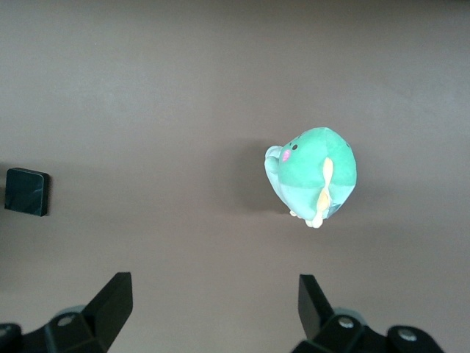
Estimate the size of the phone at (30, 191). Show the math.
Physical size ≈ 7.8 cm
Edge pixels: (5, 188), (48, 194)
Size in pixels = √((48 - 5)² + (194 - 188)²) = 43 px
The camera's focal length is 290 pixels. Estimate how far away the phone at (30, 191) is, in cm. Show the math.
Depth = focal length · physical size / size in pixels = 290 · 7.8 / 43 = 52.6 cm
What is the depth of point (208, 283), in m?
0.57
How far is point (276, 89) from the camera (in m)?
0.51
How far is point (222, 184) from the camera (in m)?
0.54
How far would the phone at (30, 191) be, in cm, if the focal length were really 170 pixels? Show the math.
Depth = focal length · physical size / size in pixels = 170 · 7.8 / 43 = 30.8 cm
